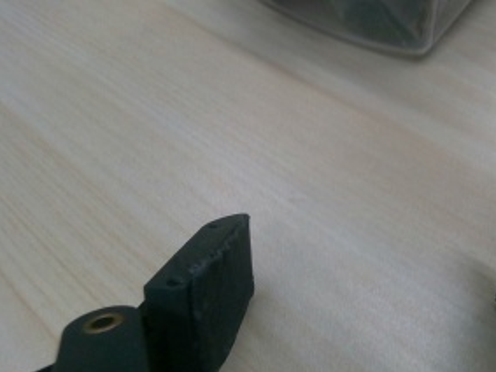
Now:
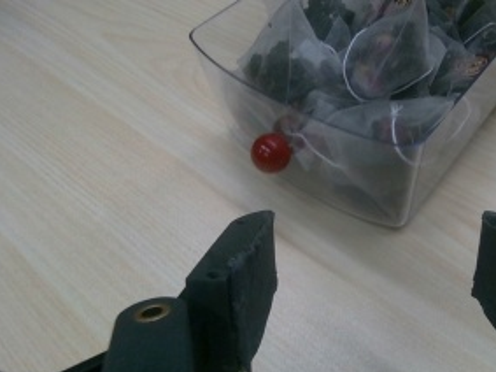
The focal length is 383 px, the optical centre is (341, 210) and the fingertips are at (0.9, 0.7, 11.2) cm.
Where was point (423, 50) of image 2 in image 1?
out of view
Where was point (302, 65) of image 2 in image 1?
out of view
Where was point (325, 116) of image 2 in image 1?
out of view
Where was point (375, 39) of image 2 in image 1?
out of view
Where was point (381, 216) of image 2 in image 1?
[400, 43]
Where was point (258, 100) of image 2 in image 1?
out of view
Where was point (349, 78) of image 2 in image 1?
out of view
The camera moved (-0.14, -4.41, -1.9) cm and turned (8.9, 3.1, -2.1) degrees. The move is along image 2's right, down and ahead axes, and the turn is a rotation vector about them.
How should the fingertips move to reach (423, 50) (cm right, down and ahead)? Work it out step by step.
Match in image 1: out of view, so can't triangulate
Depth ≈ 16.2 cm
Right of the camera = (x − centre x) × depth ÷ focal length = (423 − 341) × 16.2 ÷ 383 = 3.5 cm
Down from the camera = (y − centre y) × depth ÷ focal length = (50 − 210) × 16.2 ÷ 383 = -6.8 cm
From the fingertips = (right, down, depth) − fingertips = (3.5, -6.8, 16.2) − (0.9, 0.7, 11.2) = (2.6, -7.5, 5.0) cm
Between the fingers? no
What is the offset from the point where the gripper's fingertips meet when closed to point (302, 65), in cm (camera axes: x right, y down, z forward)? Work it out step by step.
Match in image 1: out of view, so can't triangulate
Depth ≈ 18.1 cm
Right of the camera = (x − centre x) × depth ÷ focal length = (302 − 341) × 18.1 ÷ 383 = -1.8 cm
Down from the camera = (y − centre y) × depth ÷ focal length = (65 − 210) × 18.1 ÷ 383 = -6.9 cm
From the fingertips = (right, down, depth) − fingertips = (-1.8, -6.9, 18.1) − (0.9, 0.7, 11.2) = (-2.7, -7.6, 6.9) cm
Between the fingers? no
